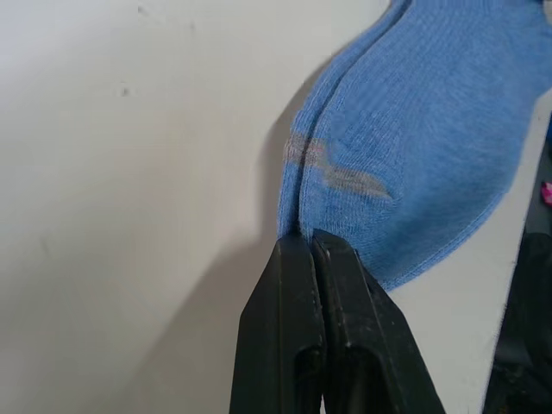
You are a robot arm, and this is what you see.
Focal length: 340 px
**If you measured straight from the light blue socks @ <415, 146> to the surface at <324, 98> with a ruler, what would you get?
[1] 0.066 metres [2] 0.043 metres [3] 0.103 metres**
[2] 0.043 metres

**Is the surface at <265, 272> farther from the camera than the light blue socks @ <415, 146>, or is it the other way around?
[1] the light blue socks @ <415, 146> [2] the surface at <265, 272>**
[1] the light blue socks @ <415, 146>

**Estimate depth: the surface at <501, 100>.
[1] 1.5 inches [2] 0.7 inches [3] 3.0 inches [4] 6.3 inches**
[4] 6.3 inches

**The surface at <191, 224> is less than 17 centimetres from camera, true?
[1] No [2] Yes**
[2] Yes

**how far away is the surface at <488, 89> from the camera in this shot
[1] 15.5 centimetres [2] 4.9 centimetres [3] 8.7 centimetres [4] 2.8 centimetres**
[1] 15.5 centimetres

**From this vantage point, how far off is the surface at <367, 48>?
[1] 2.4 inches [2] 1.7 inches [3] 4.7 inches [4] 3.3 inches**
[3] 4.7 inches

